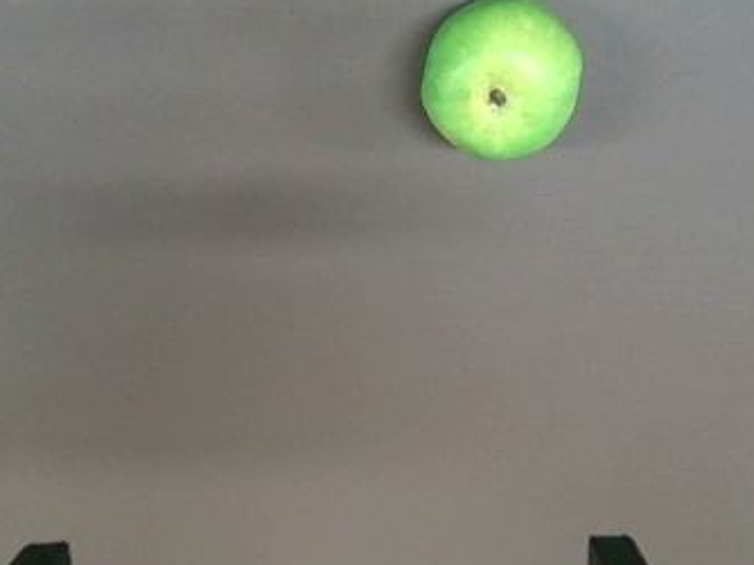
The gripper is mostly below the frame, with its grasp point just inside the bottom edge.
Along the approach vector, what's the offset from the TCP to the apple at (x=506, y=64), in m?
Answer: Around 0.258 metres forward.
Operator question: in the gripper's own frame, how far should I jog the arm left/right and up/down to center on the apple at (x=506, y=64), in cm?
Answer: The gripper should go 6.8 centimetres right and 11.1 centimetres up.
